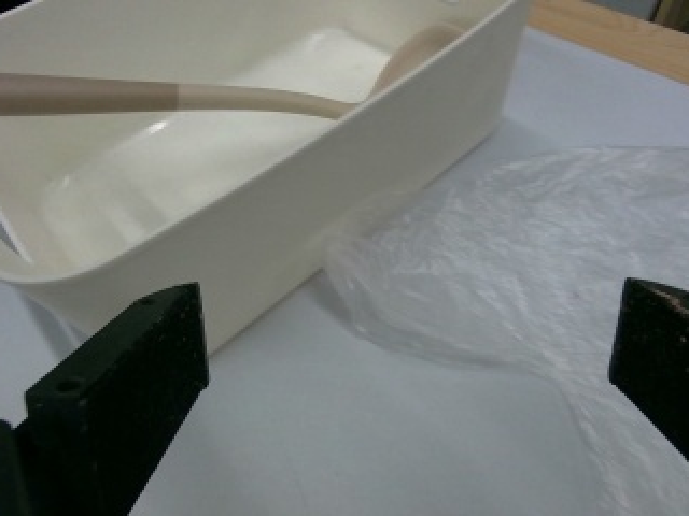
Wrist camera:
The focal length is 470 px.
what's the gap in depth from the point at column 87, row 491 to the point at column 580, row 353
Round it. Spell it out.
Answer: Fourteen centimetres
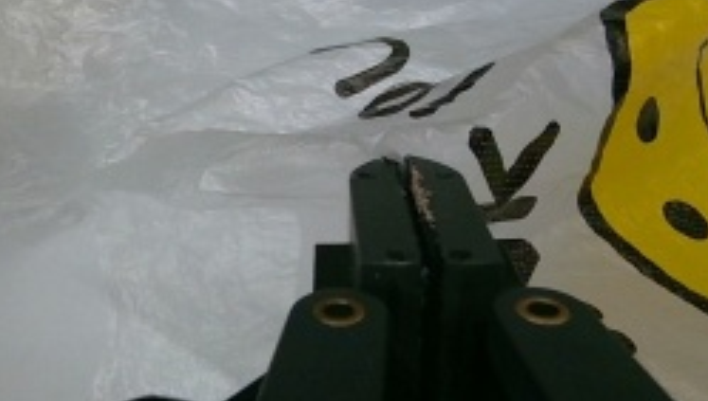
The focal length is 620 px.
what's the gap in depth from the point at column 544, row 368 to the point at column 473, row 15
Round it. Spell it out.
Answer: Nineteen centimetres
